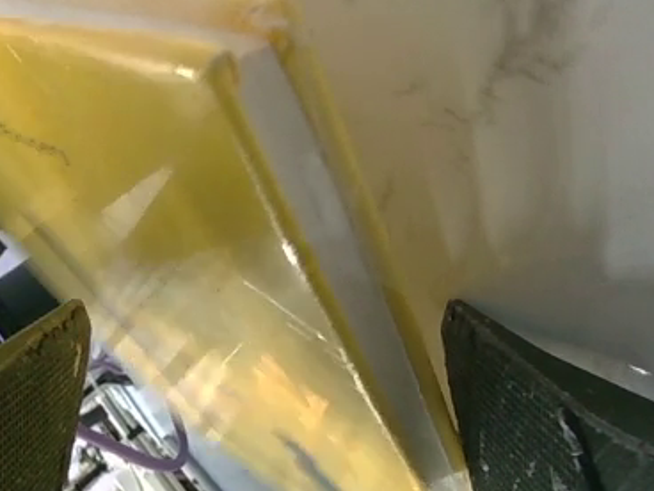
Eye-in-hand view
### When you look at this photo, can you tell me which of the two, pixel <653, 271> or pixel <246, 0>, is positioned farther away from the camera that took it?
Options: pixel <246, 0> | pixel <653, 271>
pixel <653, 271>

### Does the camera see pixel <116, 237> at a greater distance than pixel <502, 470>?
Options: Yes | No
Yes

### closer one? pixel <482, 180> / pixel <390, 221>
Options: pixel <390, 221> | pixel <482, 180>
pixel <482, 180>

### In the actual world, pixel <473, 449> is how far from pixel <653, 271>?
Options: 76 mm | 46 mm
46 mm

### Between pixel <502, 470> and pixel <482, 180>, what's the distance?
Options: 194 mm | 47 mm | 95 mm | 23 mm
47 mm

### What is the distance between the camera and pixel <473, 449>?
Options: 128 mm | 344 mm | 78 mm | 210 mm
128 mm

### Give the 3D distance separating pixel <116, 237> and pixel <246, 0>.
Options: 38 mm | 18 mm | 80 mm | 8 mm
80 mm

